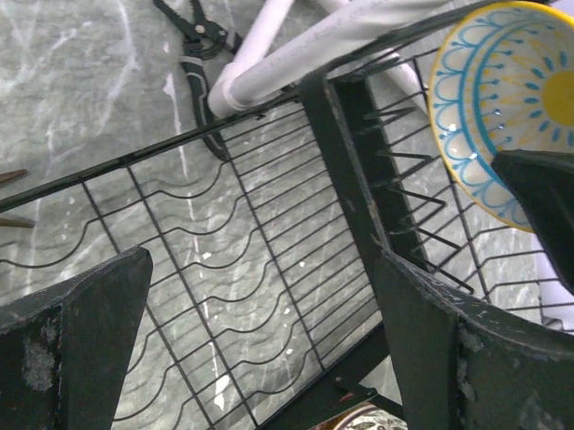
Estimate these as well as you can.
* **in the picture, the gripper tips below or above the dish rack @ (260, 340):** above
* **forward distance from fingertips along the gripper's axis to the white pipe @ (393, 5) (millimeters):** 121
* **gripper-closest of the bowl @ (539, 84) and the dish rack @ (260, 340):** bowl
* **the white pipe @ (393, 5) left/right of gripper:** right
